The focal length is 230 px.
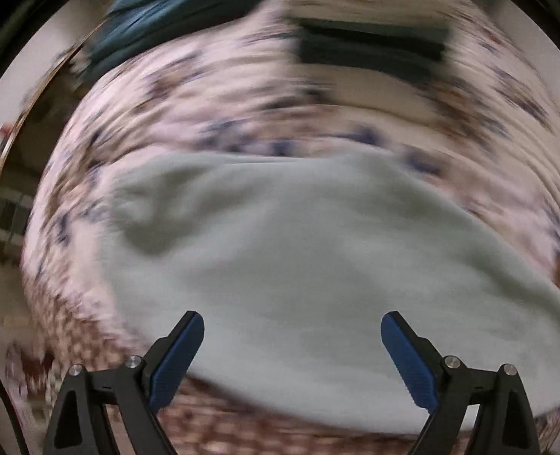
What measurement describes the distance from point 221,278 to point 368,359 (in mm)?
157

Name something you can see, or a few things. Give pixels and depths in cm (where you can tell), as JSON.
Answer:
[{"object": "patterned bed cover", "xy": [175, 102], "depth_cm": 34.1}, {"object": "dark blue garment", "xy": [156, 22]}]

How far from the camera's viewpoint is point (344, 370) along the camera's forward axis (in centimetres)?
17.0

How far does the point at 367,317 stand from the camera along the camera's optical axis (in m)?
0.18

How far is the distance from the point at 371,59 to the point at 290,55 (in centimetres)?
13.9

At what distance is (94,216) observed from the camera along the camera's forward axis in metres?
0.30

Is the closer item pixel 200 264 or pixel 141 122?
pixel 200 264

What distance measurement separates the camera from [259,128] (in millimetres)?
284

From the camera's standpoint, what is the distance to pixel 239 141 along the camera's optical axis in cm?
28.3

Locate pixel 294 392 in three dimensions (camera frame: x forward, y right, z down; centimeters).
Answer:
(17.2, 1.2, 14.9)

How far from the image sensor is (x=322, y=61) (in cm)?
30.8

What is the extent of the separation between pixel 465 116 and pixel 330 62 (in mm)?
233

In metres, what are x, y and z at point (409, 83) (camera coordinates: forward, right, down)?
(0.271, 0.200, -0.232)

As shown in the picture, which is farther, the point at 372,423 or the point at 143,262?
the point at 143,262

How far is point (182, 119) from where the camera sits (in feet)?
1.05

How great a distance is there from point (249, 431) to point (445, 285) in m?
0.27

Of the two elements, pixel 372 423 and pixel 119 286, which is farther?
pixel 119 286

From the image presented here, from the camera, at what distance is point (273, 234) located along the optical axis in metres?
0.22
